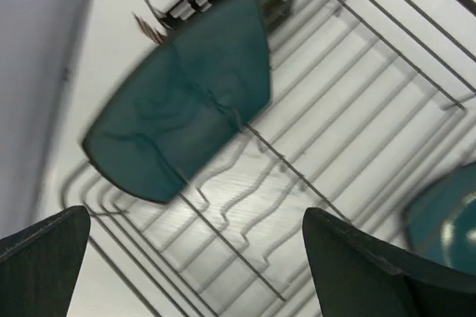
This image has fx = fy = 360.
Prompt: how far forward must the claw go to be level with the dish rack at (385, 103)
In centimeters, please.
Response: 26 centimeters or so.

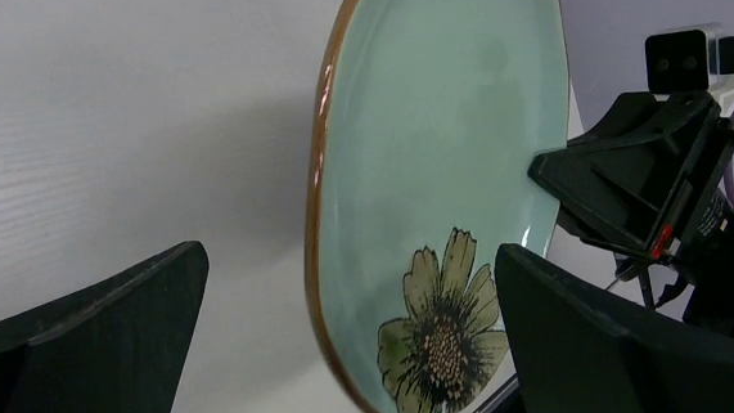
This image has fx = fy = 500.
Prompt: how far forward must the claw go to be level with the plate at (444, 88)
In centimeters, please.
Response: 8 centimeters or so.

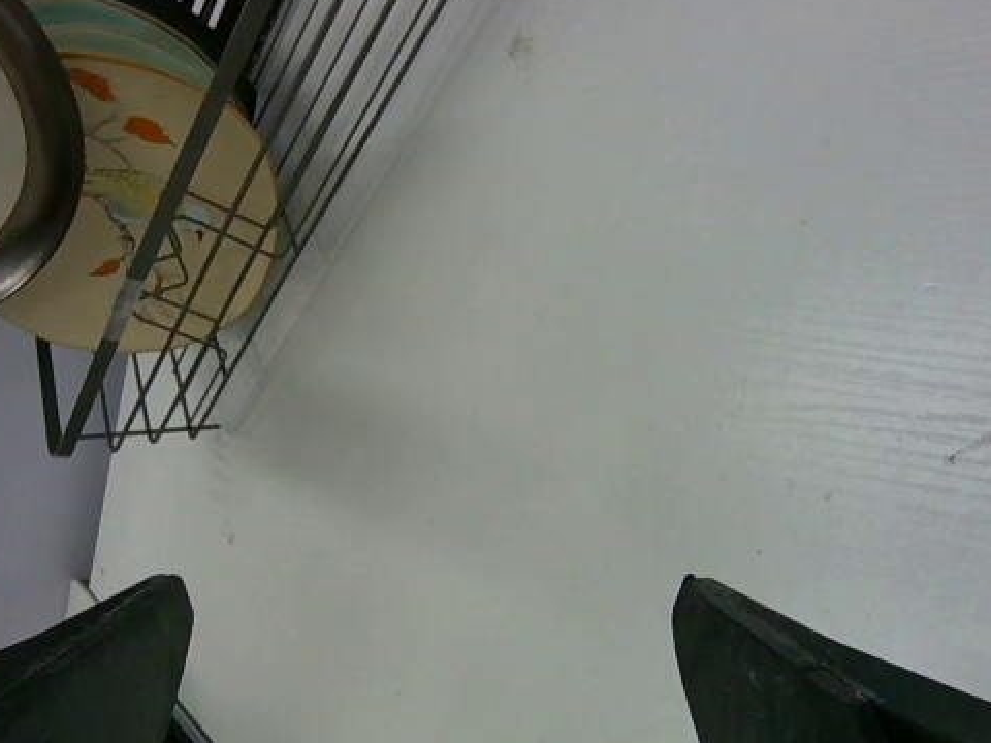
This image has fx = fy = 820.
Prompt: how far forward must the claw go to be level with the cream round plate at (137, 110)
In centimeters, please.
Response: 36 centimeters or so.

